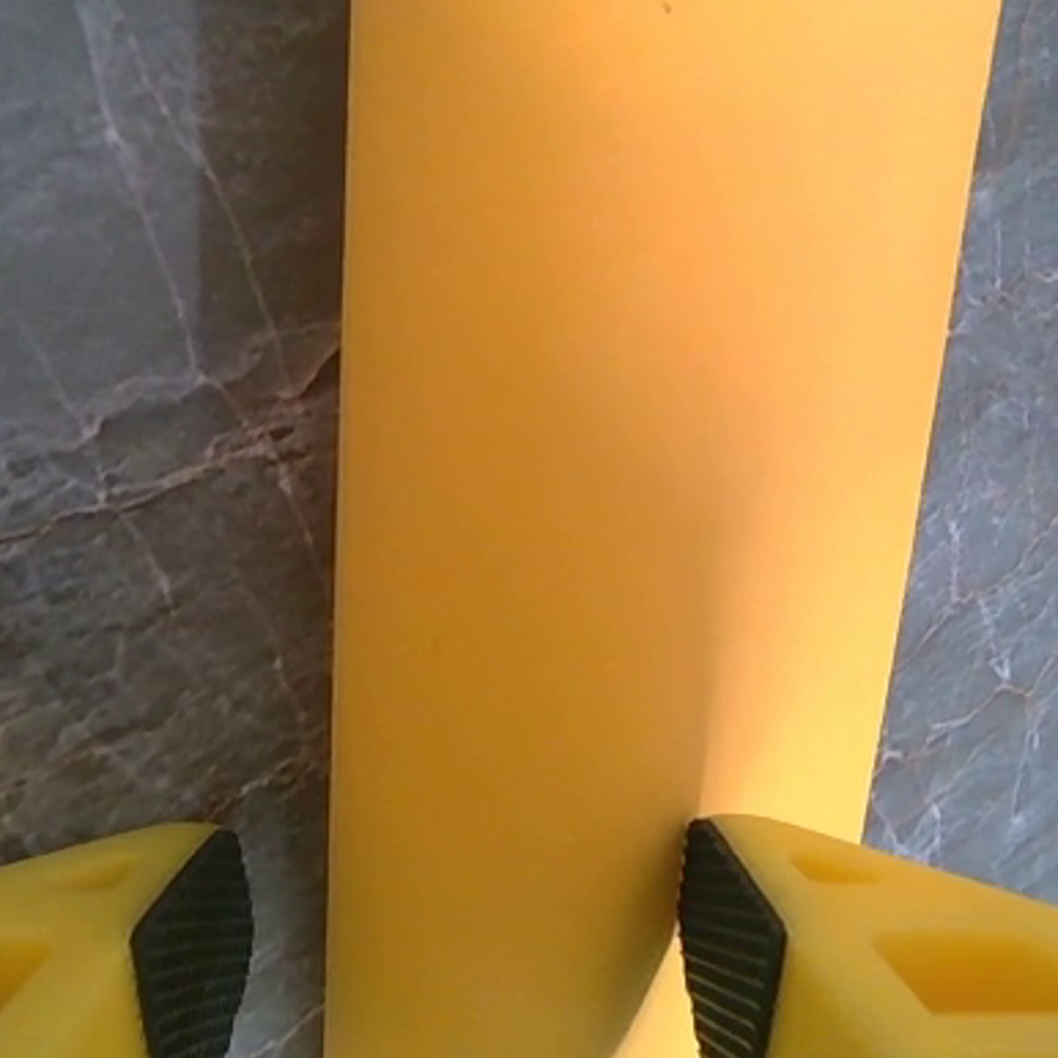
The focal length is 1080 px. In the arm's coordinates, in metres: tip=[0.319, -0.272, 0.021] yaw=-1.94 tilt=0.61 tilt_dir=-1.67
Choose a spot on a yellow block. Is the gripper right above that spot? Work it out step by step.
Yellow block: pixel (670, 42)
Where the gripper would land: (440, 848)
Error right in the picture ≈ 0.022 m
Error up in the picture ≈ 0.067 m
Picture right, in the arm's axes = (cos(yaw), sin(yaw)) = (cos(-1.94), sin(-1.94)) = (-0.361, -0.933)
Picture up, in the arm's axes = (-sin(yaw), cos(yaw)) = (0.933, -0.361)
Move = error right × picture right + error up × picture up = 0.022 × (-0.361, -0.933) + 0.067 × (0.933, -0.361) = (0.055, -0.045) m
Goal = tip + move = (0.319, -0.272) + (0.055, -0.045) = (0.374, -0.317) m
Length of the move = √(0.055² + (-0.045)²) = 0.071 m
Lined up (within 0.02 m)? 0.071 ≥ 0.02, so no
